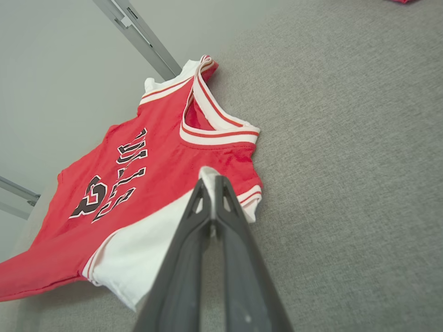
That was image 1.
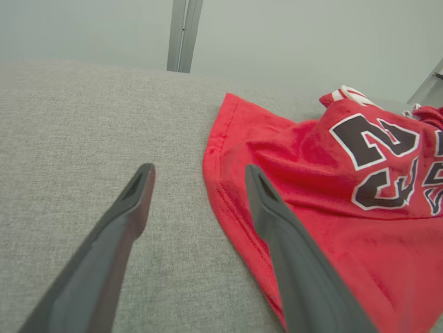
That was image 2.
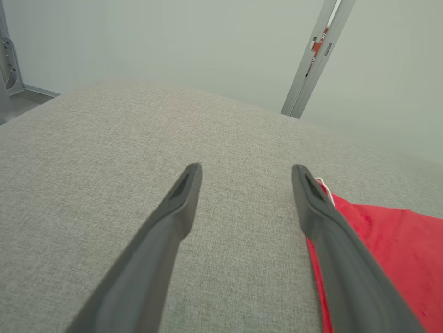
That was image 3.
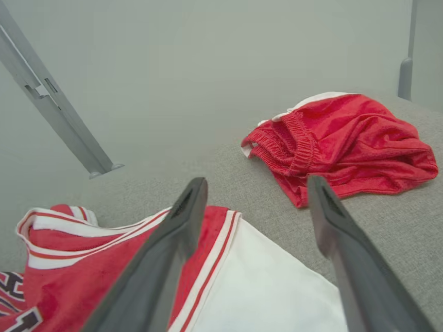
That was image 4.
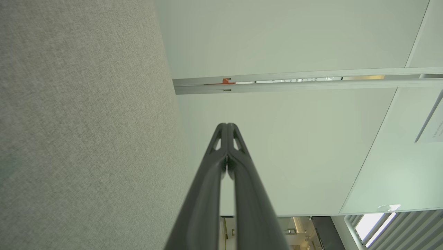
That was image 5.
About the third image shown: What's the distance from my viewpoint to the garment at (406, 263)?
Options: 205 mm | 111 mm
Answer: 205 mm
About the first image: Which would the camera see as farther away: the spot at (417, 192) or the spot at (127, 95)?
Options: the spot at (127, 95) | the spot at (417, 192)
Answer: the spot at (127, 95)
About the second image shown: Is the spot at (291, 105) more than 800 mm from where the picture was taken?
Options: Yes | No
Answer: No
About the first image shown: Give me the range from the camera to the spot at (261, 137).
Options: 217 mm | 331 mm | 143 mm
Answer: 217 mm
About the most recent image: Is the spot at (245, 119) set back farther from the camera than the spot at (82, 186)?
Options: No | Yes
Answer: Yes
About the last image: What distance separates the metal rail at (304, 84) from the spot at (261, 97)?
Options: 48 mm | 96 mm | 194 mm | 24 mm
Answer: 194 mm
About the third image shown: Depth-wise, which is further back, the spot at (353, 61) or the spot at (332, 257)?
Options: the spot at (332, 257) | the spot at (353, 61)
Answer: the spot at (353, 61)
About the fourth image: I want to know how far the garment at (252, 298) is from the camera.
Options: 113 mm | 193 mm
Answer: 193 mm
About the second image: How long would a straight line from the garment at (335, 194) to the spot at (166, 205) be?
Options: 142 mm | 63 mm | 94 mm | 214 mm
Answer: 142 mm
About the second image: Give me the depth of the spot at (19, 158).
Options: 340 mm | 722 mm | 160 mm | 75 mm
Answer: 160 mm
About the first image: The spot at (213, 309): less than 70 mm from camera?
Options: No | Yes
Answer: No
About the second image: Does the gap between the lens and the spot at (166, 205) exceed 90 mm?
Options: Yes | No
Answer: Yes
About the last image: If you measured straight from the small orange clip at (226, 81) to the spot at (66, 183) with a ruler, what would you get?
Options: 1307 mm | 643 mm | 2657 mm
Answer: 643 mm
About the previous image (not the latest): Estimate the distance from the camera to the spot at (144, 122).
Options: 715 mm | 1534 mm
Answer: 715 mm
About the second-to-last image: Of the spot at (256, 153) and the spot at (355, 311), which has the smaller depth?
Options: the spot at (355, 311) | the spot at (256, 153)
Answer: the spot at (355, 311)
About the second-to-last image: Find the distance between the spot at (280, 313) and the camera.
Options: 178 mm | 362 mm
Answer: 178 mm
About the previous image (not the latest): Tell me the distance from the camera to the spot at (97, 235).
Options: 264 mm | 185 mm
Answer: 264 mm
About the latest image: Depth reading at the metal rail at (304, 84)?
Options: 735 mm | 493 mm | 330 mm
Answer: 735 mm
